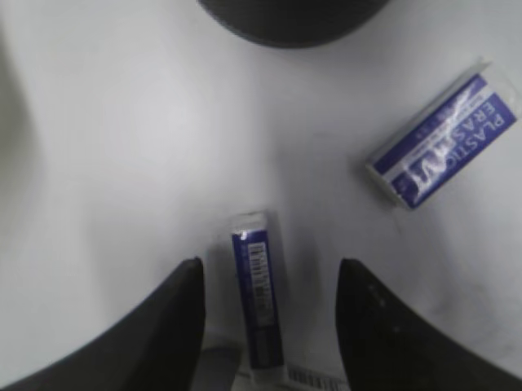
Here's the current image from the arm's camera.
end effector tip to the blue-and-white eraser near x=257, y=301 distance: 6 mm
